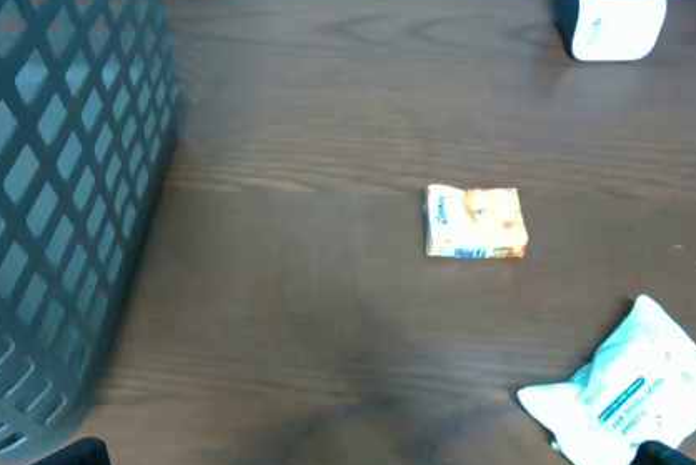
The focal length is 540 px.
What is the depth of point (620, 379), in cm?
32.9
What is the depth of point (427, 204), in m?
0.412
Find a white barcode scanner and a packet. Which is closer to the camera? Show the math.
White barcode scanner: pixel (606, 9), depth ≈ 51.7 cm
Packet: pixel (648, 392), depth ≈ 32.8 cm
Compare the depths: 32.8 < 51.7
Closer: packet
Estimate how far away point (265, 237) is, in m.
0.421
